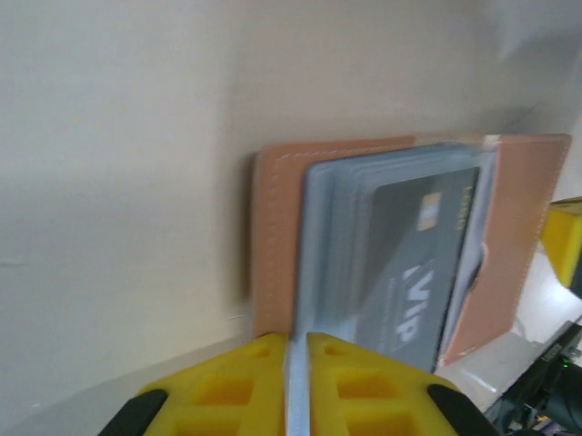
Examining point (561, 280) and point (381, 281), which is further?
point (561, 280)

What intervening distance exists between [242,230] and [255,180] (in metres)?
0.012

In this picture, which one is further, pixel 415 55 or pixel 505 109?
pixel 505 109

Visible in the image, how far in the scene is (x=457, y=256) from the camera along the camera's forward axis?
12.5cm

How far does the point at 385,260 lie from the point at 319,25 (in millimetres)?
61

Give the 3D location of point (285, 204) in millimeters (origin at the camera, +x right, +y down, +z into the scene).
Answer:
(-1, -3, 82)

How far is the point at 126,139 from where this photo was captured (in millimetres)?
63

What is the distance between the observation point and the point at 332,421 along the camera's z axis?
0.179 feet

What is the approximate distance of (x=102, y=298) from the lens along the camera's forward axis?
6.9cm

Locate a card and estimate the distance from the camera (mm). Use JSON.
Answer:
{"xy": [418, 263], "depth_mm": 110}

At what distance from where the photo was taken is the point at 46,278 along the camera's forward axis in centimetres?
6.2

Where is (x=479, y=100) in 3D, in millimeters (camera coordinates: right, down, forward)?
(71, -44, 133)

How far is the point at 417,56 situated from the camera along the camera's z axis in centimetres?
10.5

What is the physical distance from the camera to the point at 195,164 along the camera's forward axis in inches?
2.85

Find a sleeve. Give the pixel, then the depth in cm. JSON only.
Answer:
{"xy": [320, 246], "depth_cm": 8.8}

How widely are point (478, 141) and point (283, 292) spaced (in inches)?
3.31

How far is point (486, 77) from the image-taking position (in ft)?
0.432

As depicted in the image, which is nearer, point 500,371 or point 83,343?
point 83,343

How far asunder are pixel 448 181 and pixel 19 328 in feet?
0.358
